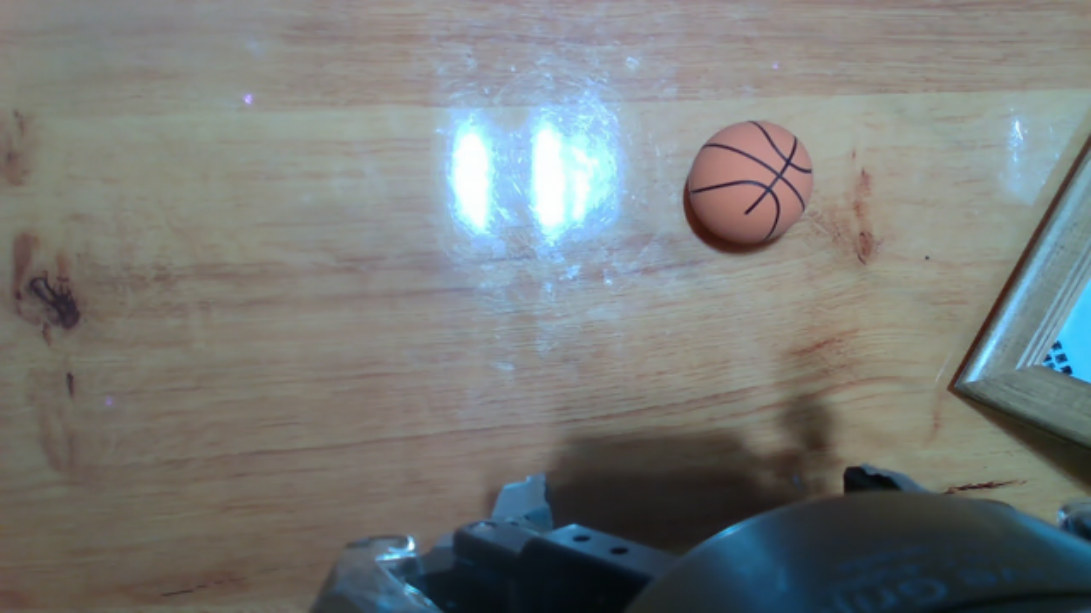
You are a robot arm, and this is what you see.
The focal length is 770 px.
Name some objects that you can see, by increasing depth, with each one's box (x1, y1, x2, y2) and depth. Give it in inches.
orange mini basketball: [689, 121, 813, 243], 14.4 in
wooden picture frame: [955, 145, 1091, 446], 15.8 in

